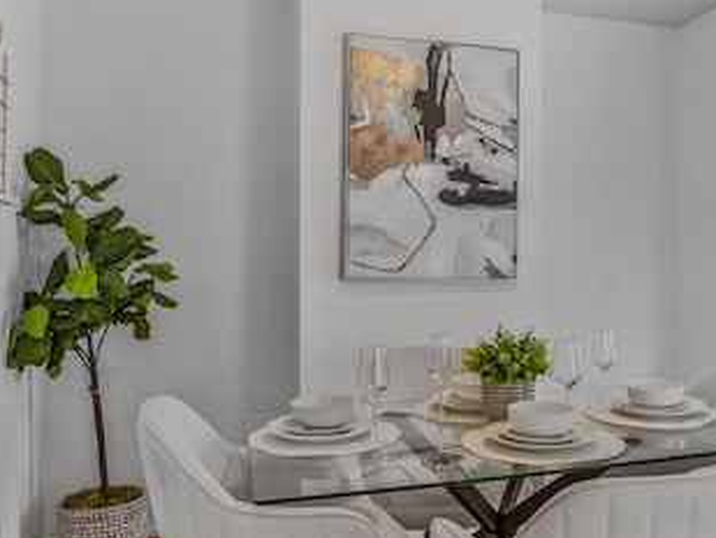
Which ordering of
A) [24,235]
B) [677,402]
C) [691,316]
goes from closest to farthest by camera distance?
[677,402] → [24,235] → [691,316]

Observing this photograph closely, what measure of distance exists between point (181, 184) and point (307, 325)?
0.88 meters

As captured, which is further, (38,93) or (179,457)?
(38,93)

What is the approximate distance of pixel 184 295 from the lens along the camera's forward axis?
347 cm

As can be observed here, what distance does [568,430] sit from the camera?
1.80 metres

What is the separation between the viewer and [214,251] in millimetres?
3489

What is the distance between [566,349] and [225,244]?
185 cm

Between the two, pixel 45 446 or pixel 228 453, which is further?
pixel 45 446

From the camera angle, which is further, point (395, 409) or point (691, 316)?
point (691, 316)

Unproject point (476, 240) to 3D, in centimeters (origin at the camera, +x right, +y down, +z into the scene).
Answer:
(53, -13, 326)

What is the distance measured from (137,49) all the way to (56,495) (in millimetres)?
1930

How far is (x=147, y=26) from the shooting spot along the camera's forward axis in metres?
3.44

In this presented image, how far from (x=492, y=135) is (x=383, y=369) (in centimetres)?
158

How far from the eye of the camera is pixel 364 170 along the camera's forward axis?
10.3ft

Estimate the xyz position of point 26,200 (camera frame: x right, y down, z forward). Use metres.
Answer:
(-1.25, -0.27, 3.09)

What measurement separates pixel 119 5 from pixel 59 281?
4.16ft

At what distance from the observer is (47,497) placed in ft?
11.2

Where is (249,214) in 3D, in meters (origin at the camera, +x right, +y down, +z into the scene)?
(-0.48, -0.25, 3.52)

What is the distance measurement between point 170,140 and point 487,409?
80.0 inches

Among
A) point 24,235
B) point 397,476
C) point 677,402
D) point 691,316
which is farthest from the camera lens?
point 691,316

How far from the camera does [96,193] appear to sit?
3069mm

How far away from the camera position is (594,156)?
3.88m

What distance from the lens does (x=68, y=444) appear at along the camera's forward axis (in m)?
3.41
